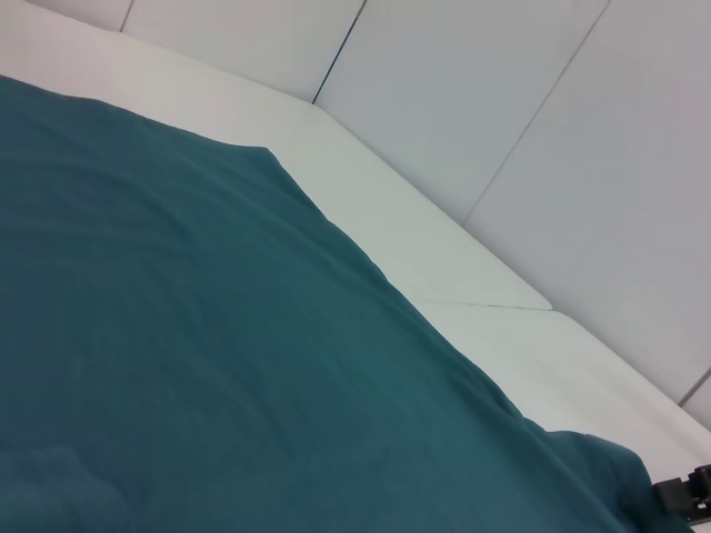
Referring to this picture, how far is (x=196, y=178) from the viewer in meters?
0.613

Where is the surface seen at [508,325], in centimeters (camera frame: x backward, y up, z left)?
(-72.3, -5.9, -17.1)

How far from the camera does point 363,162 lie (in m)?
1.010

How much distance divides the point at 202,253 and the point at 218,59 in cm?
60.7

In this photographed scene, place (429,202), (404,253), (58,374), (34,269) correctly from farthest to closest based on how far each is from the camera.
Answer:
(429,202), (404,253), (34,269), (58,374)

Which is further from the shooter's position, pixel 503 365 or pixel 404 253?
pixel 404 253

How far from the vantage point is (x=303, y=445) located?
1.204 ft

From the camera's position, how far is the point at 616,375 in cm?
76.8

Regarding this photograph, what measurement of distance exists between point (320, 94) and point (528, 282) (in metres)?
0.505

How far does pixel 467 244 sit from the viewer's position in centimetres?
92.4

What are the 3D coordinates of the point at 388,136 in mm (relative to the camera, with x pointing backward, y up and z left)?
(-1091, 218, -65)

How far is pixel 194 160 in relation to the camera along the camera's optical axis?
648mm

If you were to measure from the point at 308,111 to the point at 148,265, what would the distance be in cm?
70.8

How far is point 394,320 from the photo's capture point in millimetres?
574

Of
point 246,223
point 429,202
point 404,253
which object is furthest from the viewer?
point 429,202

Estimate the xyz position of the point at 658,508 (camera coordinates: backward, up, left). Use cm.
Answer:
(-49.2, -17.1, -22.3)

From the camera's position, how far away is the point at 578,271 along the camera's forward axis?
887 millimetres

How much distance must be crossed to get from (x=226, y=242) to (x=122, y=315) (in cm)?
16.1

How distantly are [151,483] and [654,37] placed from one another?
31.40 inches

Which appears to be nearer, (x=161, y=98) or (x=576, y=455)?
(x=576, y=455)

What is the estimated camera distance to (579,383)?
683mm

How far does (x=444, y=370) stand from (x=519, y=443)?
0.081 metres

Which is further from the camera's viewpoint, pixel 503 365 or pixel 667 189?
pixel 667 189
